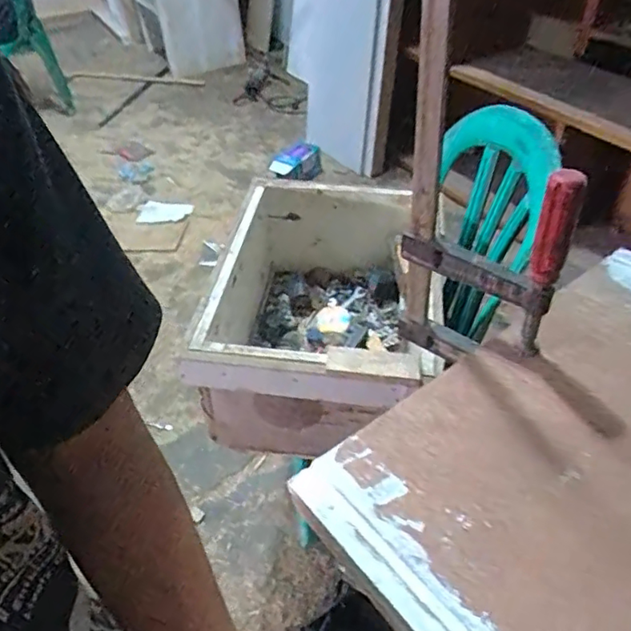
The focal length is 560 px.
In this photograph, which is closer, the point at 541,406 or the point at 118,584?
the point at 118,584

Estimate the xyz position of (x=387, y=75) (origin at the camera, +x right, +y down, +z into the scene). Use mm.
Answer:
(204, -682, 1602)

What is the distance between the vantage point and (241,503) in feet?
4.46

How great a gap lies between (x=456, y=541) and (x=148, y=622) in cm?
23.1

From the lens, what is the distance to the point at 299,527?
125.9 cm

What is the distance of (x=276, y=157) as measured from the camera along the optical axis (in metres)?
2.20

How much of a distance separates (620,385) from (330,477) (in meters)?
0.30

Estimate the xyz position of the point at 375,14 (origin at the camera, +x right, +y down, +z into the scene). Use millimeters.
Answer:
(173, -860, 1610)

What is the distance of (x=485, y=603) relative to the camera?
1.318 feet

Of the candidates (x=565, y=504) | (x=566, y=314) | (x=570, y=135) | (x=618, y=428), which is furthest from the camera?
(x=570, y=135)

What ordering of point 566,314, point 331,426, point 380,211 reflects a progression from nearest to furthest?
1. point 566,314
2. point 331,426
3. point 380,211

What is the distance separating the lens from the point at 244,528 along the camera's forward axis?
1318 mm

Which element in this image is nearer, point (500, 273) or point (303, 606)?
point (500, 273)

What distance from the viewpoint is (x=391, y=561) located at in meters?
0.43

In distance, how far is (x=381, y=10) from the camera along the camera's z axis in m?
1.55

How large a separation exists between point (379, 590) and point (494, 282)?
30.6 centimetres

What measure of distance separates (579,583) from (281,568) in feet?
3.06

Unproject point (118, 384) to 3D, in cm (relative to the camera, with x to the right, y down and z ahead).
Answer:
(-12.3, 4.3, 35.1)

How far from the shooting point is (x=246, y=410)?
2.869ft

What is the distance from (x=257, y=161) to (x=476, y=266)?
1872 mm

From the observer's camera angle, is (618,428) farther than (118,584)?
Yes

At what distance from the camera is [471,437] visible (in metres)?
0.51

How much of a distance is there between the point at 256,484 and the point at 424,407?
933mm
